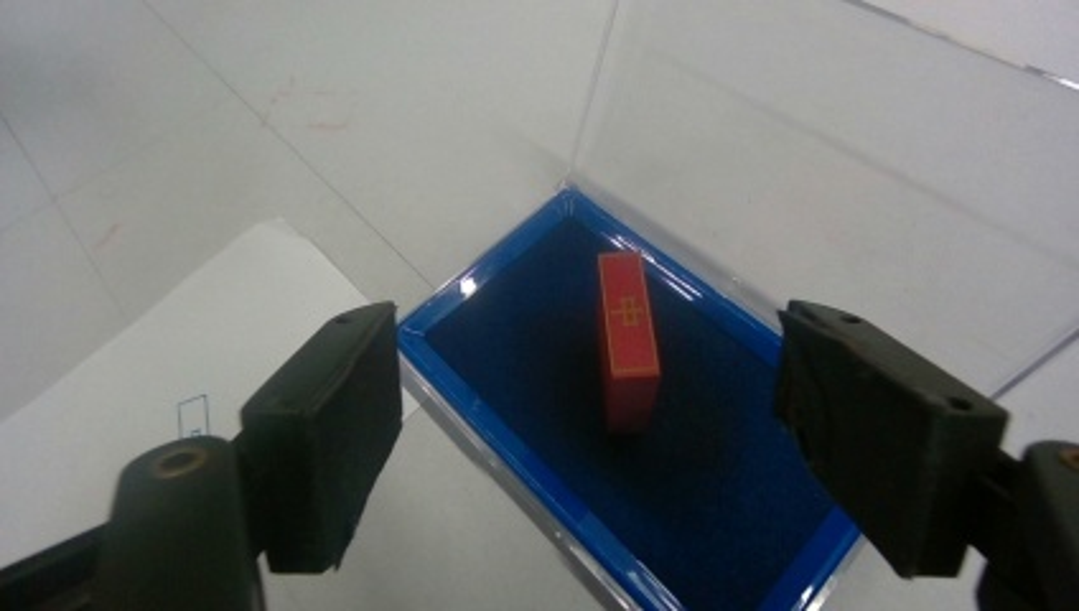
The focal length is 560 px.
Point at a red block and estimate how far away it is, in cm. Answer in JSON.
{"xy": [627, 334], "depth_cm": 11.8}
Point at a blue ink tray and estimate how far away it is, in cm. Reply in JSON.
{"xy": [690, 502], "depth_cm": 14.3}
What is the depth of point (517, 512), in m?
0.160
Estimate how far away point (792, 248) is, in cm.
19.6
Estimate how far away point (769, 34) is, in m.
0.253
